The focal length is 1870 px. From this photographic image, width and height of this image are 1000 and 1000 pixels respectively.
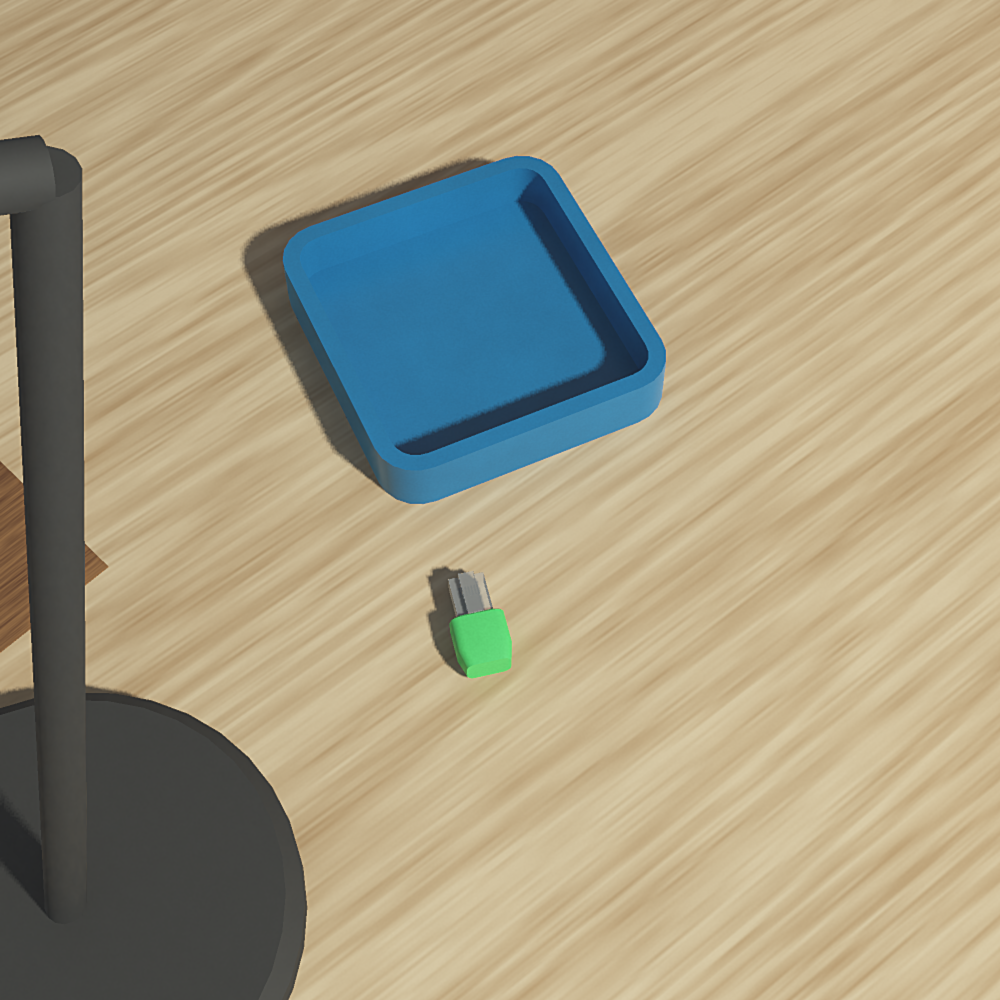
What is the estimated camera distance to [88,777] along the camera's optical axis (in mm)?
559

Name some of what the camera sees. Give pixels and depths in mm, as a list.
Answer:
- plug [478, 627]: 591 mm

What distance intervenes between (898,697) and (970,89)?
26.5 centimetres

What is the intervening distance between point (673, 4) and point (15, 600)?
0.35m

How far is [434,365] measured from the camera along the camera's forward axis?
0.66 metres

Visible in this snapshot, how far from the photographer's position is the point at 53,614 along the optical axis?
40.2 centimetres

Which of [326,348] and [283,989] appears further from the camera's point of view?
[326,348]

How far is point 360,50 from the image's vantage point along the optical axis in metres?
0.74

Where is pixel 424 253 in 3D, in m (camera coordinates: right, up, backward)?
(-0.027, 0.090, -0.680)

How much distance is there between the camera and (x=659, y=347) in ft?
2.08

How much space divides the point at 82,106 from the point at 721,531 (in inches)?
11.92

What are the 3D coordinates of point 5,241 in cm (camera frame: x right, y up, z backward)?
(-18.2, 9.5, -68.9)

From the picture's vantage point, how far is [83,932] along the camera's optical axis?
21.02 inches

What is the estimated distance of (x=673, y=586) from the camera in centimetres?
61.2

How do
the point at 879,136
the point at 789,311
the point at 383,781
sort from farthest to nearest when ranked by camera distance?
the point at 879,136, the point at 789,311, the point at 383,781

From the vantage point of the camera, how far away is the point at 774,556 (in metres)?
0.62

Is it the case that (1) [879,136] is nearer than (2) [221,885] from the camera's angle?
No

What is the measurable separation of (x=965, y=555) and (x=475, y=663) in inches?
6.58
